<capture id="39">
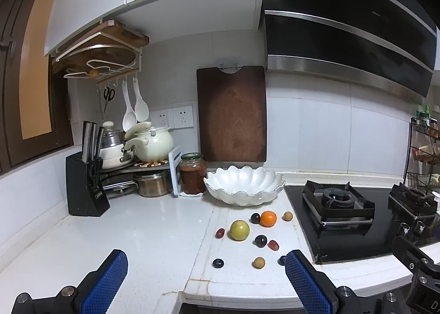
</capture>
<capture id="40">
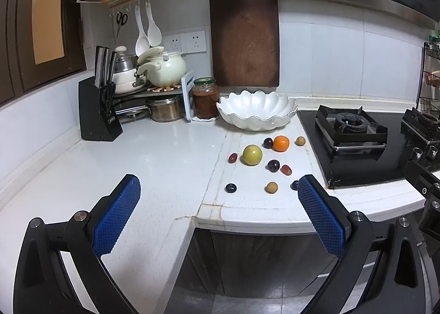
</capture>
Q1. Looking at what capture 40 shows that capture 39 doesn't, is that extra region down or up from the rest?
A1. down

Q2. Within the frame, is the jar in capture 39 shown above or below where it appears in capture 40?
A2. below

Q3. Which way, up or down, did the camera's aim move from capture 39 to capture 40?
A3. down

